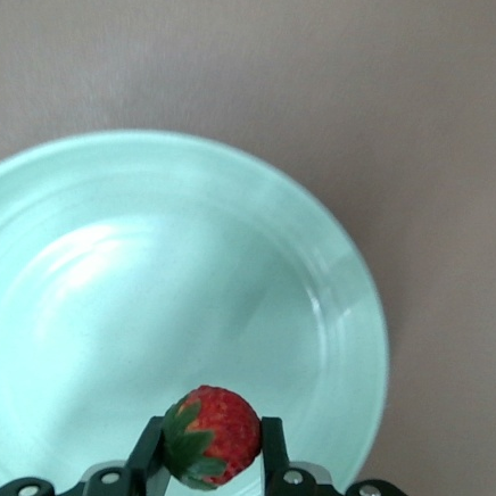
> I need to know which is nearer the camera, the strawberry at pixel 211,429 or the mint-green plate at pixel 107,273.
The strawberry is closer to the camera.
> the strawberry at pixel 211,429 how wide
It measures about 3.3 cm.
